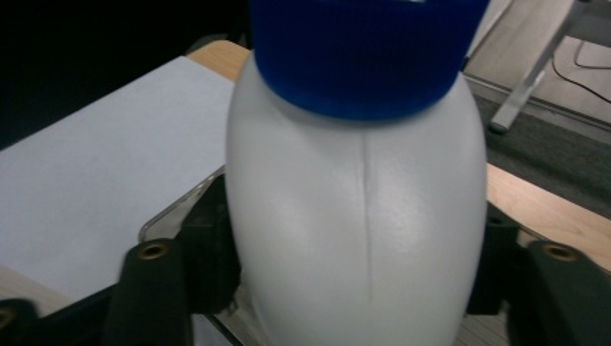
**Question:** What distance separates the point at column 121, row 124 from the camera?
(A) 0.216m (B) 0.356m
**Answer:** (B)

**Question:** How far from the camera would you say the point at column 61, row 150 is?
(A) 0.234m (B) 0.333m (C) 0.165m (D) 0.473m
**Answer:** (B)

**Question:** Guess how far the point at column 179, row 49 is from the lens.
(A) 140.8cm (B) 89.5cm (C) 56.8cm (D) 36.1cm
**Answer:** (A)

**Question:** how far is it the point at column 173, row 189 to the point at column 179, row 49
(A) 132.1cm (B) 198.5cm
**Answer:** (A)

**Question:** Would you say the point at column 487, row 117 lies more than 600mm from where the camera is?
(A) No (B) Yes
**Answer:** (B)

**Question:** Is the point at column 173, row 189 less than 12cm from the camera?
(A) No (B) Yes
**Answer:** (A)

